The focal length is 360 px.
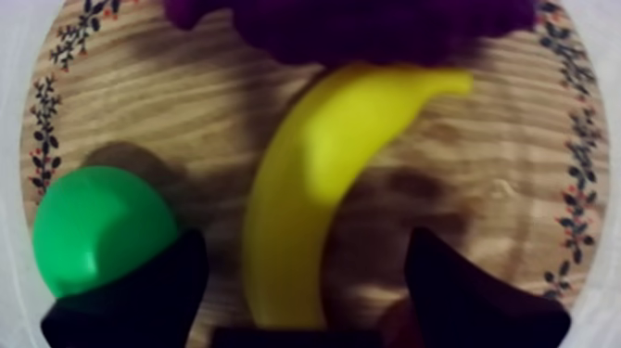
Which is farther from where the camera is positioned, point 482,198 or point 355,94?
point 482,198

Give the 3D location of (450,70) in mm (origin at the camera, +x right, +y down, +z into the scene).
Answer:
(54, -40, 127)

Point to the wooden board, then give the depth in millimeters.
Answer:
(463,177), 147 millimeters

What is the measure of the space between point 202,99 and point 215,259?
0.072 m

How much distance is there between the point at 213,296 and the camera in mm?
163

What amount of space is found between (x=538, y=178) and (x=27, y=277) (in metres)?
0.291

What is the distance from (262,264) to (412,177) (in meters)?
0.072

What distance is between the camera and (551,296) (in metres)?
0.148

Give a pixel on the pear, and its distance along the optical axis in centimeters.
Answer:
[96, 224], 10.4 centimeters

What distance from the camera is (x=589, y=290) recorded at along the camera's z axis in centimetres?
15.9

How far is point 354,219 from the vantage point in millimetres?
152

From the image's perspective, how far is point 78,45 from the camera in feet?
0.449

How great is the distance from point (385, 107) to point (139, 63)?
0.350ft

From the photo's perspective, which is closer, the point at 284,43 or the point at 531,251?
the point at 284,43

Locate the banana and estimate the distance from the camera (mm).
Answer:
(310,177), 115 mm

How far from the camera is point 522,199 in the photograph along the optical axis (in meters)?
0.144

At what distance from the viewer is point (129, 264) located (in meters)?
0.109

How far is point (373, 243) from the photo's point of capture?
15.4cm

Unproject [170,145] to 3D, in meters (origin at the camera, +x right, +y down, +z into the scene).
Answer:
(-0.062, -0.013, 0.149)
